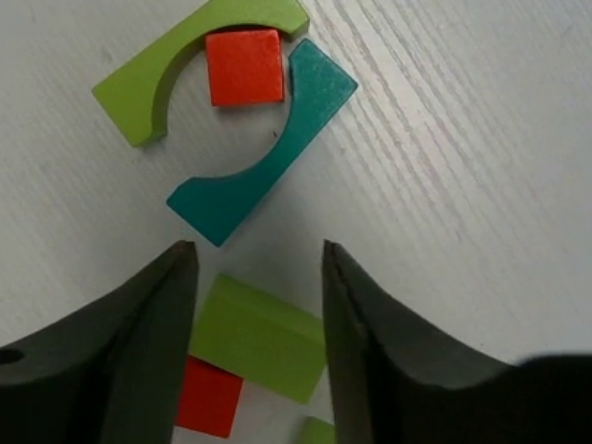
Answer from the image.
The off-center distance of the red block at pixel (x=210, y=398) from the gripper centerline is 2 cm left.
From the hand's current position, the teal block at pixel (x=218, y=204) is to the left.
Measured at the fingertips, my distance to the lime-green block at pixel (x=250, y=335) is 7 cm.
